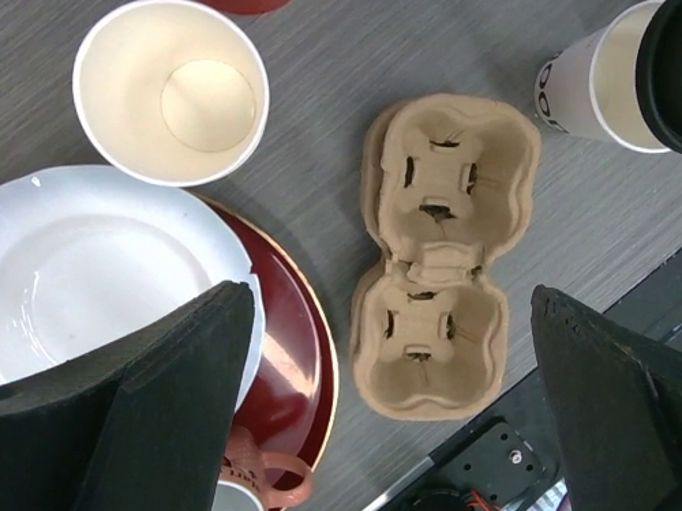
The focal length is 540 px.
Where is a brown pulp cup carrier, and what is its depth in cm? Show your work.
Location: (450, 161)
Endpoints: (427, 418), (456, 96)
Size in pixels = √((456 − 427)² + (418 − 96)²) = 323 px
Actual size ≈ 21.1 cm
Depth = focal length × actual size ÷ size in pixels = 540 × 21.1 ÷ 323 = 35.3 cm
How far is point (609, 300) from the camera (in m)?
0.458
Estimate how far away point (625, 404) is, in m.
0.087
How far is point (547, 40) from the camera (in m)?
0.411
